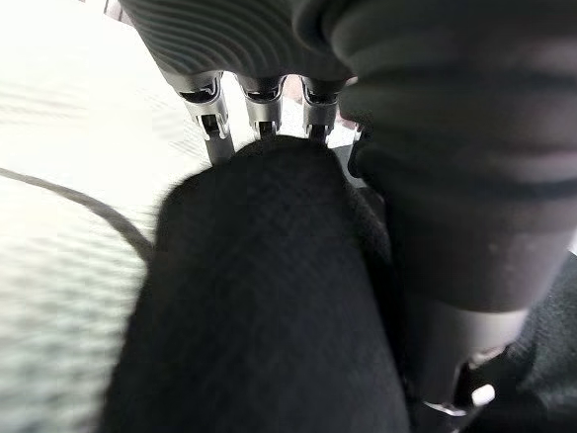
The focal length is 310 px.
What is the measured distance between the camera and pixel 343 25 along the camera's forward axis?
5.5 cm

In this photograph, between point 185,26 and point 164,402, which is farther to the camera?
point 185,26

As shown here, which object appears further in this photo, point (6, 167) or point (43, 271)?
point (6, 167)

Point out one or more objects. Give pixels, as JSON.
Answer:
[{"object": "dark cloth", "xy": [258, 308]}]

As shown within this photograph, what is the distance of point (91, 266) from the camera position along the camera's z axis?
0.221 ft

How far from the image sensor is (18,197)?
77 millimetres

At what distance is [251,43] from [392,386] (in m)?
0.080

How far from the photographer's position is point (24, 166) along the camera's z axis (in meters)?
0.091

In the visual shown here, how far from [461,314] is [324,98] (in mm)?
101

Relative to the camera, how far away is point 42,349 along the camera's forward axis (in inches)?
1.93

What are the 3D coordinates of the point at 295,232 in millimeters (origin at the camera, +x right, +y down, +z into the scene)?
(2, 4, 63)

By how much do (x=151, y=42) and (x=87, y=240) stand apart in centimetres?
5.0

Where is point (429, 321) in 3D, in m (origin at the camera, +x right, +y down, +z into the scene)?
(0.031, 0.023, 0.066)

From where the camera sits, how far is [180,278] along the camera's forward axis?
57 mm

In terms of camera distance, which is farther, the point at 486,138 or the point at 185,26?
the point at 185,26

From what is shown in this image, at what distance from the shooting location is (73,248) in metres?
0.070

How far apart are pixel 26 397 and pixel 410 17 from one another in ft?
0.252

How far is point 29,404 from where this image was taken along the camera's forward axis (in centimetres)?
4.2
